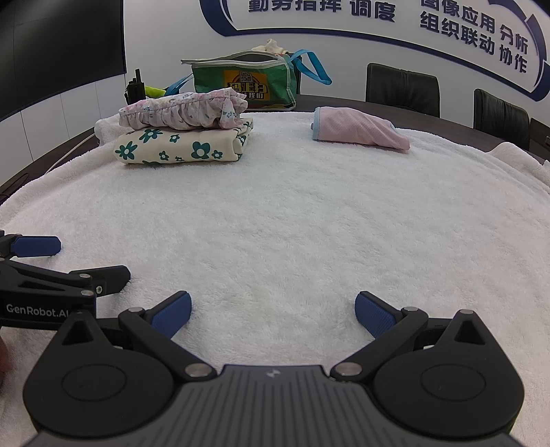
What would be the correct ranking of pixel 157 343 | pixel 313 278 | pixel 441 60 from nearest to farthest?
pixel 157 343 < pixel 313 278 < pixel 441 60

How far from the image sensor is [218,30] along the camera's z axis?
77.44 inches

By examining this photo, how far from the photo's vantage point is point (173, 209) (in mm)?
237

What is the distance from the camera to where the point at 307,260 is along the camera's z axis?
0.606 ft

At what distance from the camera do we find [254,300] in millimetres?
156

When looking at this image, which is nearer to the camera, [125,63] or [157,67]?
[125,63]

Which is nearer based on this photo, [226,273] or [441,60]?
[226,273]

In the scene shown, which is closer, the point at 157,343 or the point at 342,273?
the point at 157,343

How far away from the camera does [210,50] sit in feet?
6.922

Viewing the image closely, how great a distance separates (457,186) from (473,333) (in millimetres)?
308

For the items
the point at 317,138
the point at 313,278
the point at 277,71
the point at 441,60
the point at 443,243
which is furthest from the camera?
the point at 441,60

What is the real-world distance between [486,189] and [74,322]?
1.524 feet

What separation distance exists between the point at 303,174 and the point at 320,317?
0.623 ft

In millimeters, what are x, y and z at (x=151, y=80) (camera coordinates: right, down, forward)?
(-1329, -1642, 2166)

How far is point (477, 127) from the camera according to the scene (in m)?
1.055

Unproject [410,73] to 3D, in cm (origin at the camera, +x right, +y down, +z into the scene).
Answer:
(84.9, -99.6, 120.1)

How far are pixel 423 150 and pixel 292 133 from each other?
242mm

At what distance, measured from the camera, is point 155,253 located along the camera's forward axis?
188 mm

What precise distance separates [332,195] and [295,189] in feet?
0.129

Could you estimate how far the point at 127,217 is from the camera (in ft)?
0.745

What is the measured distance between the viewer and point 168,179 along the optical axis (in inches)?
11.44

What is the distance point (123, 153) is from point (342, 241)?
1.021 feet

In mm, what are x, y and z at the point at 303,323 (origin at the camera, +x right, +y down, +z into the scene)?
(17, 53, 143)
